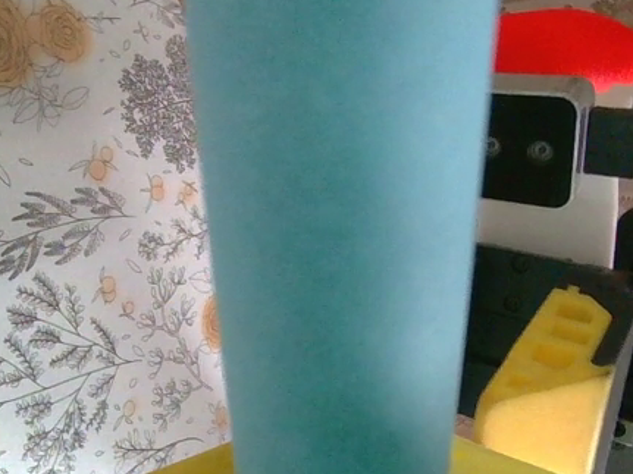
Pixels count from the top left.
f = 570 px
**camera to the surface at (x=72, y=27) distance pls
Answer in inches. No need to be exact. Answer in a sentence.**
Looking through the camera, the surface at (x=72, y=27) is about 11 inches away.

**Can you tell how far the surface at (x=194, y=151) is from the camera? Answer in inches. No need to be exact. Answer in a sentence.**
Looking through the camera, the surface at (x=194, y=151) is about 15 inches away.

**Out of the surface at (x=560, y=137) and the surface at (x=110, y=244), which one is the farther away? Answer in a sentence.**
In terms of distance to the camera, between the surface at (x=560, y=137) and the surface at (x=110, y=244) the larger belongs to the surface at (x=110, y=244).

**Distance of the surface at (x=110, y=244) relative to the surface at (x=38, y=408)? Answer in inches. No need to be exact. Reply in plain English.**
Straight-line distance, the surface at (x=38, y=408) to the surface at (x=110, y=244): 3 inches.

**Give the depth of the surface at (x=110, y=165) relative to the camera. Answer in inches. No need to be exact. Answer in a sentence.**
The camera sees the surface at (x=110, y=165) at a depth of 12 inches.

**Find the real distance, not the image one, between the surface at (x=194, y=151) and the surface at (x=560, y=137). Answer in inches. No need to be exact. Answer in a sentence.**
In the real scene, the surface at (x=194, y=151) and the surface at (x=560, y=137) are separated by 10 inches, point to point.

